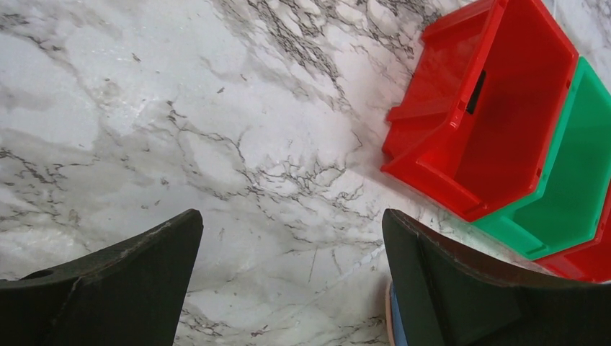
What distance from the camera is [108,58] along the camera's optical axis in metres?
0.191

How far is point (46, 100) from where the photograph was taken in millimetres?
180

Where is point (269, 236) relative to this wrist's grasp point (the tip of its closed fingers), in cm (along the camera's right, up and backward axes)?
(-2.4, -2.8, -9.6)

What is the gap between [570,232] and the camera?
0.325m

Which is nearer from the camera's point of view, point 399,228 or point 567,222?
point 399,228

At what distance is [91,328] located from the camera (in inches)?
2.81

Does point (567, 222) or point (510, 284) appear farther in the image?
point (567, 222)

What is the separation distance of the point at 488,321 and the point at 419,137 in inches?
7.63

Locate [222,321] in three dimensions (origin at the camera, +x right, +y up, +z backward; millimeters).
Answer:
(-65, -109, -234)

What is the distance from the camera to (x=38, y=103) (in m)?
0.178

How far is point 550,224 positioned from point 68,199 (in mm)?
438

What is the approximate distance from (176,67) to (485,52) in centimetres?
21.8

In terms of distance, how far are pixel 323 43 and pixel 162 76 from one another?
0.127 metres

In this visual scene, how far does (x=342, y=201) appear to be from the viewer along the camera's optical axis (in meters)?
0.274

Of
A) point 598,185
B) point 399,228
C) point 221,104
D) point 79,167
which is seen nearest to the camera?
point 399,228

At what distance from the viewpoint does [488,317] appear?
6.5 cm

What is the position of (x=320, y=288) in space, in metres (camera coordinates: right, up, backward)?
(0.011, -0.097, -0.270)

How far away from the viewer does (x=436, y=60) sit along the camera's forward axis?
0.901 ft

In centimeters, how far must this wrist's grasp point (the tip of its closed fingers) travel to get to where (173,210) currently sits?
10.8

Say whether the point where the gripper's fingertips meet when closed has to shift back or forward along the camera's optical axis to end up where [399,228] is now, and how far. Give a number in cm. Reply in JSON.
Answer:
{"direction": "back", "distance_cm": 2.4}

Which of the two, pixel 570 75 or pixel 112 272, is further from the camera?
pixel 570 75

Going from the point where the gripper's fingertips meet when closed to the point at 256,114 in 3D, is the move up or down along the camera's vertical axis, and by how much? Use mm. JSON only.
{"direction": "up", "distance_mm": 66}

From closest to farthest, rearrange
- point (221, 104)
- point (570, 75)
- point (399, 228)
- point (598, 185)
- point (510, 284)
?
point (510, 284), point (399, 228), point (221, 104), point (570, 75), point (598, 185)

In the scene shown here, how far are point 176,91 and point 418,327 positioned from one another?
19.7 cm

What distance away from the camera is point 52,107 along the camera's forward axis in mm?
181

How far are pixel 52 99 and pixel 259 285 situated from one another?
0.184 meters

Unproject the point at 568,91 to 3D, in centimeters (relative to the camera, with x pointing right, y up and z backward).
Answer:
(23.5, 7.7, -27.9)
